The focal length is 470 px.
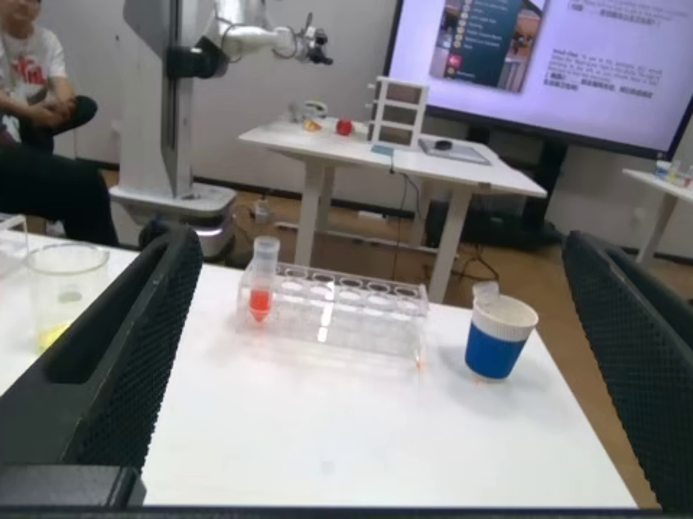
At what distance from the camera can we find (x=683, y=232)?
11.717ft

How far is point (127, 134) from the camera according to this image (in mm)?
2202

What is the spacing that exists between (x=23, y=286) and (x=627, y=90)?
10.810ft

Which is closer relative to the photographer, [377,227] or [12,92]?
[12,92]

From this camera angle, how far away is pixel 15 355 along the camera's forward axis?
497mm

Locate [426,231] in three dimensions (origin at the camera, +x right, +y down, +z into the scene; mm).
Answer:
(539, -188, 3153)

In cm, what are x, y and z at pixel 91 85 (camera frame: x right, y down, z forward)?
(-186.9, -127.7, 342.9)

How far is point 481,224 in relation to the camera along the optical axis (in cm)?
329.8

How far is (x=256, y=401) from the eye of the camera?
1.611 feet

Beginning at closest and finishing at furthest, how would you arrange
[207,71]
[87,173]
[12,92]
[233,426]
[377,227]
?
[233,426], [87,173], [207,71], [12,92], [377,227]

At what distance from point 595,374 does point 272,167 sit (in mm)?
2637

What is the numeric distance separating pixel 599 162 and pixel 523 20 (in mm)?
1227

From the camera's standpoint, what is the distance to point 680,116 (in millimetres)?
2885

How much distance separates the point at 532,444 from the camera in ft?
1.611

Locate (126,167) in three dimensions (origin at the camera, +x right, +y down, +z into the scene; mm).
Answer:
(-1068, -445, 2273)

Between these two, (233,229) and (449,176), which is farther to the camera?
(233,229)

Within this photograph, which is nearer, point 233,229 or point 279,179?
point 233,229

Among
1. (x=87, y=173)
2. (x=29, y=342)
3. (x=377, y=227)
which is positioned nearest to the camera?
(x=29, y=342)

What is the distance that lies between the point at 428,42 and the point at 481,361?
107.28 inches

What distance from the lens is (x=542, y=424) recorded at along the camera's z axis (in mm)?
522

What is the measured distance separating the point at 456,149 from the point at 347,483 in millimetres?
2192

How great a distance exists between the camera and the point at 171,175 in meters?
2.282

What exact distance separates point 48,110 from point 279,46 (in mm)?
1255
